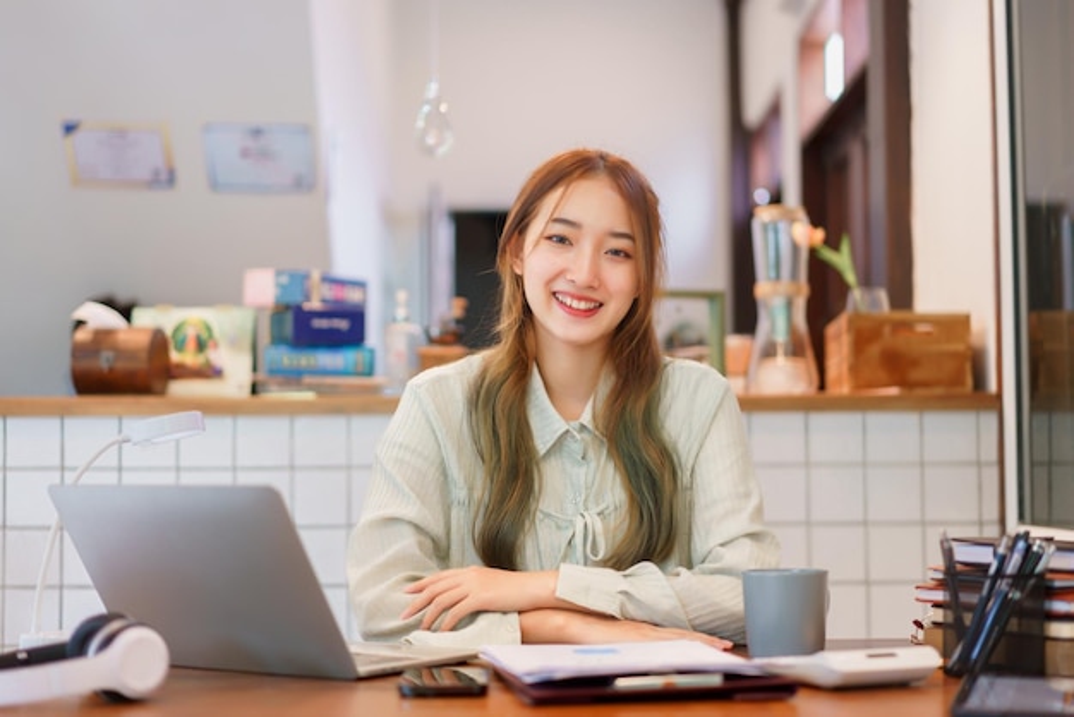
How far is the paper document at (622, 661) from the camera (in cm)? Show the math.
Edges: (490, 665), (743, 657)
Actual span ≈ 20.7 cm
Apparent span = √((743 − 490)² + (665 − 657)²) = 253 px
Focal length ≈ 1470 px
Distance = focal length × actual span / apparent span = 1470 × 20.7 / 253 = 120.3 cm
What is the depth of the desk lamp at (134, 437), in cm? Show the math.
Edges: (175, 412), (19, 648)
Actual span ≈ 34.0 cm
Apparent span = √((175 − 19)² + (648 − 412)²) = 283 px
Distance = focal length × actual span / apparent span = 1470 × 34.0 / 283 = 176.6 cm
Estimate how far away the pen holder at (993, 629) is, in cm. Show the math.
Edges: (1003, 572), (1003, 670)
Actual span ≈ 8.8 cm
Apparent span = 670 − 572 = 98 px
Distance = focal length × actual span / apparent span = 1470 × 8.8 / 98 = 132.0 cm
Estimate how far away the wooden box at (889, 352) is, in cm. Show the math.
Edges: (824, 352), (972, 351)
Actual span ≈ 33.5 cm
Apparent span = √((972 − 824)² + (352 − 351)²) = 148 px
Distance = focal length × actual span / apparent span = 1470 × 33.5 / 148 = 332.7 cm
